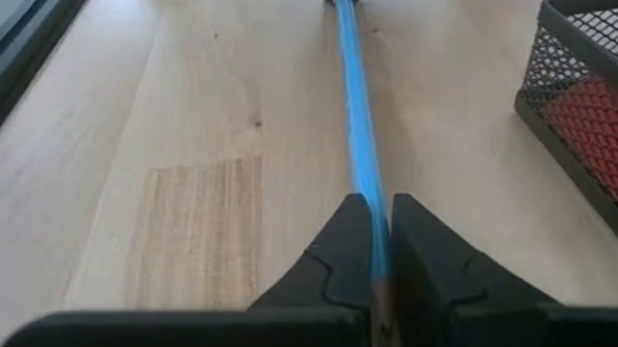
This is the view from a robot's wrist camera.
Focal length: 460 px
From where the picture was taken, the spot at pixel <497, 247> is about 10 cm away.
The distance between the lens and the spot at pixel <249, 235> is 11 cm.
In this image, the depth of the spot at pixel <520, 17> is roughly 17 cm.
